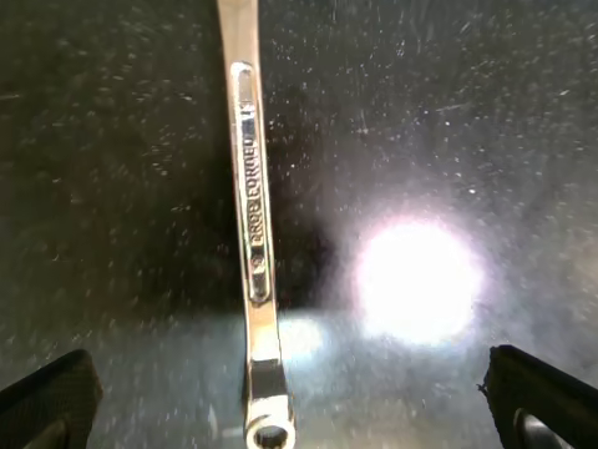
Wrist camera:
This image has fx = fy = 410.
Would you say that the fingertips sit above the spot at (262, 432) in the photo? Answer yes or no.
Yes
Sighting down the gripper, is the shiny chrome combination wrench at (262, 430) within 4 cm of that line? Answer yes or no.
No
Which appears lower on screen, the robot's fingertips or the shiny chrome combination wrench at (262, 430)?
The shiny chrome combination wrench at (262, 430)
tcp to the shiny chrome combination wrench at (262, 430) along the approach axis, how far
3.5 cm
